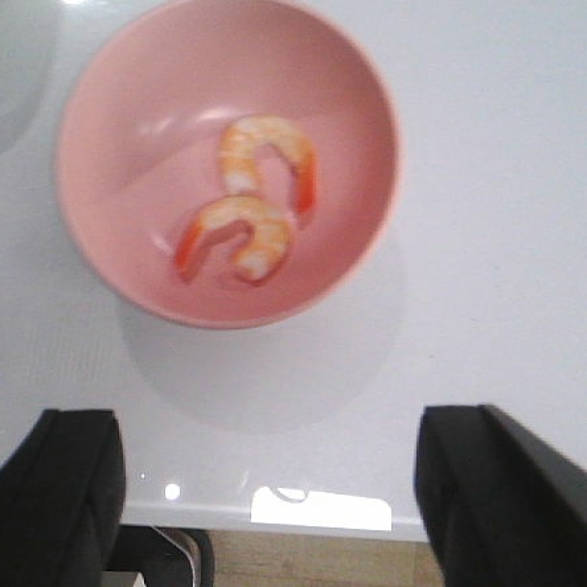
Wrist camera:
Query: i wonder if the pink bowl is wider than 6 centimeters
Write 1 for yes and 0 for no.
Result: 1
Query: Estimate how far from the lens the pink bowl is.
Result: 28.1 centimeters
